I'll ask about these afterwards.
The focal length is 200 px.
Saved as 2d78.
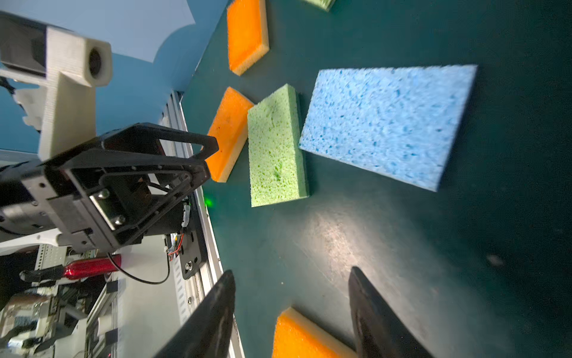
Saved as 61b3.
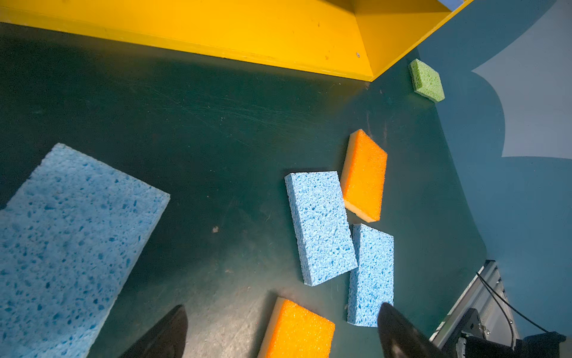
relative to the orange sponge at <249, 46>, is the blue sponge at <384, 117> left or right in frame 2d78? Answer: right
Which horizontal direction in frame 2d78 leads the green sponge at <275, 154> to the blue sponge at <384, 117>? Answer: right
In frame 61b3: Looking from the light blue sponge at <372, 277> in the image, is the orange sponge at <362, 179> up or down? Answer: up
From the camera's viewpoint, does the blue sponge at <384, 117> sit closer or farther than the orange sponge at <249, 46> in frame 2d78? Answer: closer
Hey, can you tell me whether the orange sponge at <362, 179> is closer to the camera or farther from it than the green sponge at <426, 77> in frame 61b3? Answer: closer
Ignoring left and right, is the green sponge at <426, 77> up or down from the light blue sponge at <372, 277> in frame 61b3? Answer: up
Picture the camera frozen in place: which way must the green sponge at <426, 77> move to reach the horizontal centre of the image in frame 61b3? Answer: left
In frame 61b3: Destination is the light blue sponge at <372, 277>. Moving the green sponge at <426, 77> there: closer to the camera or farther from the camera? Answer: closer
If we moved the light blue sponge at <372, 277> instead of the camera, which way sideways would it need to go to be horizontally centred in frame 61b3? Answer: left
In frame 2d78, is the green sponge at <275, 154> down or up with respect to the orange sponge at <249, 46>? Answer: down
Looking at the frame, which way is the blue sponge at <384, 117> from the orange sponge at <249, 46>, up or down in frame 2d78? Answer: down
